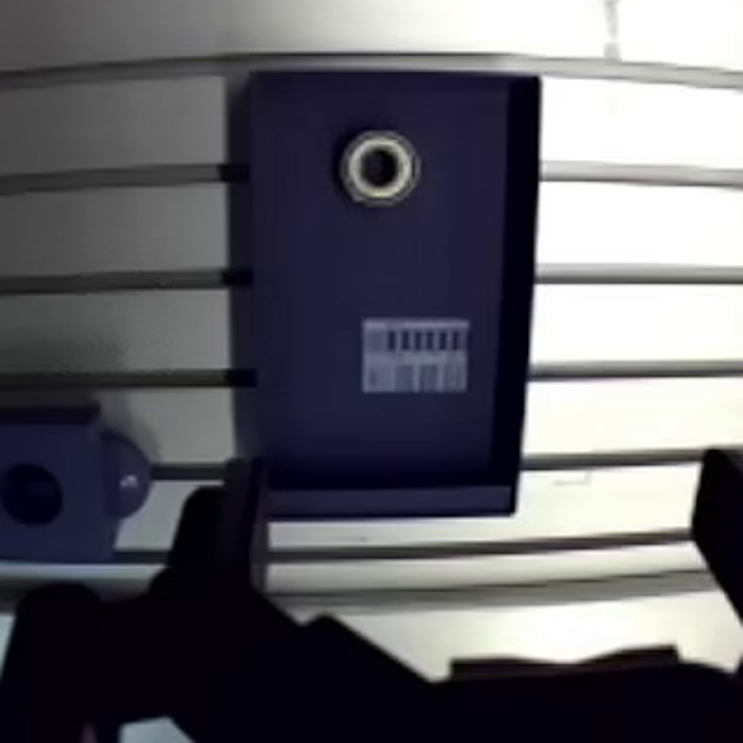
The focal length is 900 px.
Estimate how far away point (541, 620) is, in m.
0.474
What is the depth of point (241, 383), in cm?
44.1
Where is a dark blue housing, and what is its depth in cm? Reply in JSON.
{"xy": [38, 487], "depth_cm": 44.4}
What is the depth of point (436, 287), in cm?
41.8
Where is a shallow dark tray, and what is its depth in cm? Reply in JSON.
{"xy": [383, 429], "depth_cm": 44.0}
